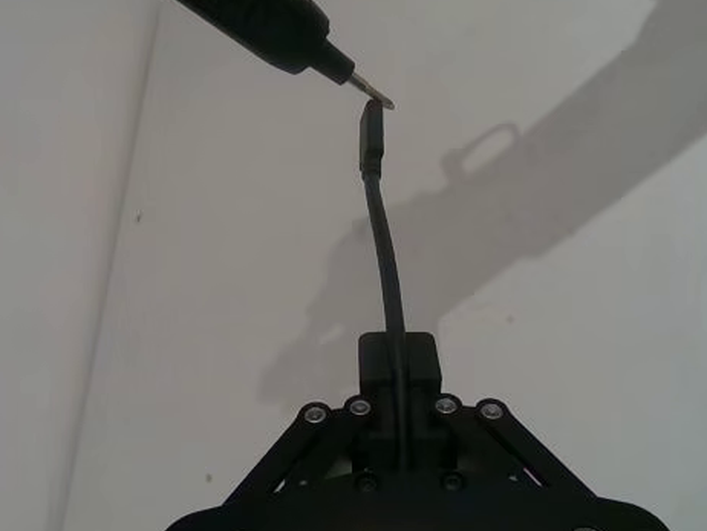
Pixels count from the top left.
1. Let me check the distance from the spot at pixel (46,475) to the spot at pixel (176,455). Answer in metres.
Around 0.139 m.
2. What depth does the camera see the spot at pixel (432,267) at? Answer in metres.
Close to 0.348 m.
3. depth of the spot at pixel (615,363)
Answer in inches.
Approximately 10.4 in.
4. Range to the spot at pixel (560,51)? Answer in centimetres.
The spot at pixel (560,51) sits about 34.2 cm away.
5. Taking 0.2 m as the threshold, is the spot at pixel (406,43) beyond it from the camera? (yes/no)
yes
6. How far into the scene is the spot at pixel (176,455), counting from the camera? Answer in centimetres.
It's 44.7 cm away.
